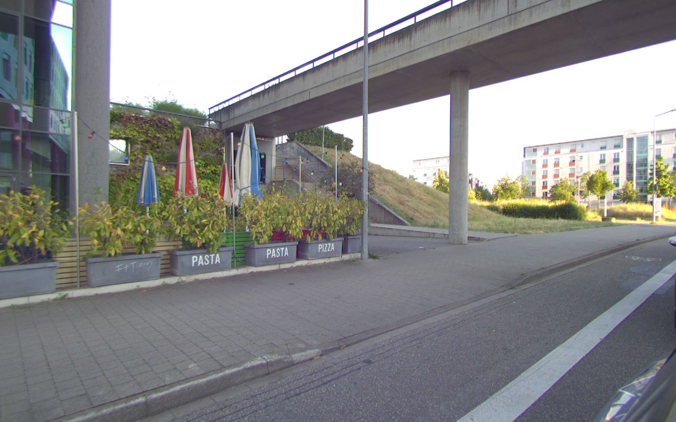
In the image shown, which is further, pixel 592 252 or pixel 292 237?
pixel 592 252

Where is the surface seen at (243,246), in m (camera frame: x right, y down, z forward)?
(-1.92, 0.69, 7.60)

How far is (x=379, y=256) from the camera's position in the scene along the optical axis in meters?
9.20

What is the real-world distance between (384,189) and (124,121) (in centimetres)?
1527

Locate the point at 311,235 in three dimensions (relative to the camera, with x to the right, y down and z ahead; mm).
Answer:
(-581, 511, 8101)

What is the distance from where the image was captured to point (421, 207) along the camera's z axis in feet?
79.0

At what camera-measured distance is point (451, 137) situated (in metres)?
12.6

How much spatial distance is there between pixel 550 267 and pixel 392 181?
2037cm

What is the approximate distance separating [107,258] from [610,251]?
12.7 metres

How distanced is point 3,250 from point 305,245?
16.5 feet

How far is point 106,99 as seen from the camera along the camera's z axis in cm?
741

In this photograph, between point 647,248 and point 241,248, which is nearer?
point 241,248

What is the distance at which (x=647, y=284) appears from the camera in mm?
6999

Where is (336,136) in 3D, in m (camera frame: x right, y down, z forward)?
(-0.11, -5.86, 30.61)

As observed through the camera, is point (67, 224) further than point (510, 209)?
No

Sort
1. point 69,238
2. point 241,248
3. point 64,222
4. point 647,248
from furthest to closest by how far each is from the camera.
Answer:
point 647,248
point 241,248
point 69,238
point 64,222

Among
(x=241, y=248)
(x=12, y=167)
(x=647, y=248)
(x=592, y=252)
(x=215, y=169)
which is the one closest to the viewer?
(x=241, y=248)

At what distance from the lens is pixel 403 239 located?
14094 millimetres

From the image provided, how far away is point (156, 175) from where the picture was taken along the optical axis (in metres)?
18.8

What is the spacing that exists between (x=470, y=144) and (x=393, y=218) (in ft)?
28.1

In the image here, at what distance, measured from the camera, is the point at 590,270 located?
8355 millimetres

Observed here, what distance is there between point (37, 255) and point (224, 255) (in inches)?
106

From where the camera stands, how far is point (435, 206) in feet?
85.2
